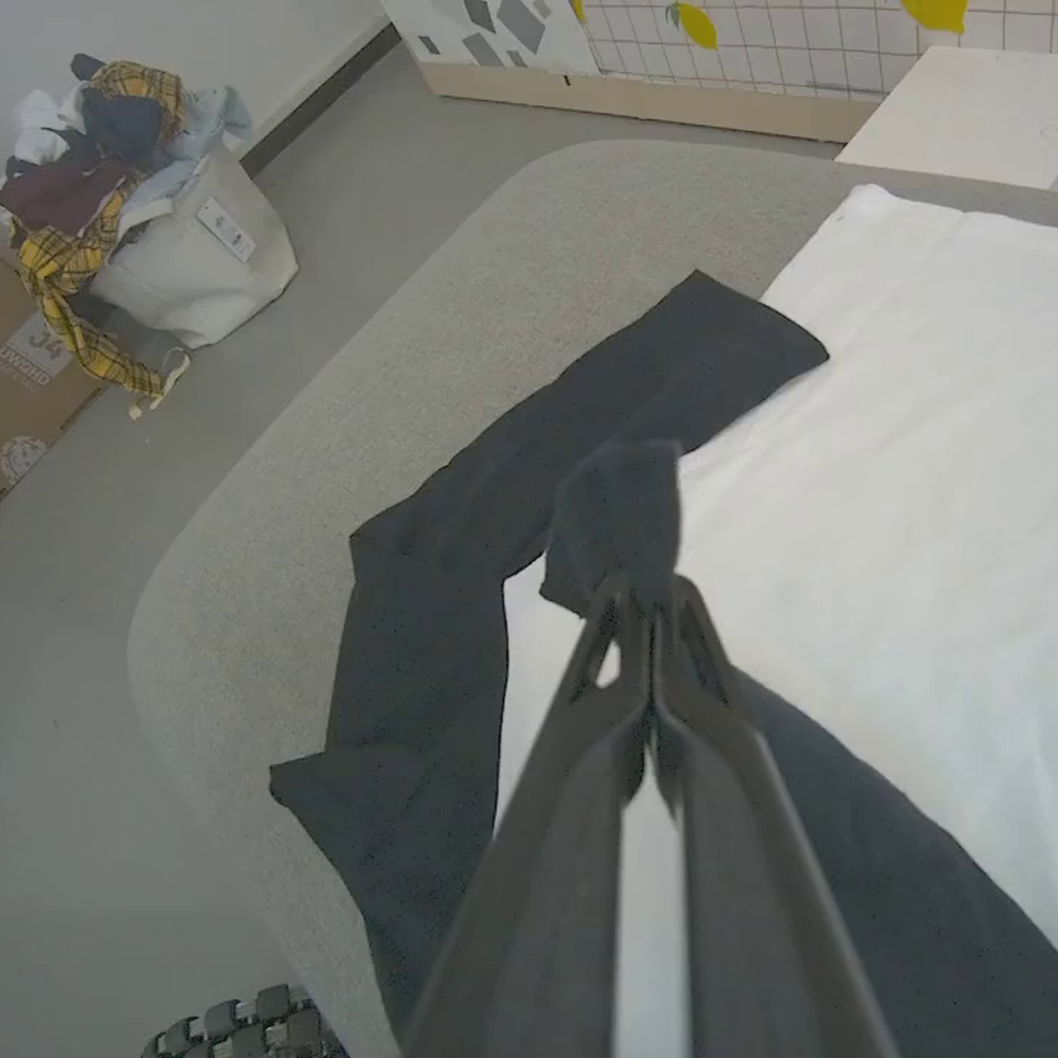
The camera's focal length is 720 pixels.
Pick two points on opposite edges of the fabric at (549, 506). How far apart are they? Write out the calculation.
True size ≈ 31.9 cm
Endpoints: (329, 856), (697, 273)
Size in the image = sqrt((697 - 329)^2 + (856 - 273)^2) = 689 px
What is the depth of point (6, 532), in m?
1.458
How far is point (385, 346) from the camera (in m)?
0.463
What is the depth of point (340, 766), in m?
0.295
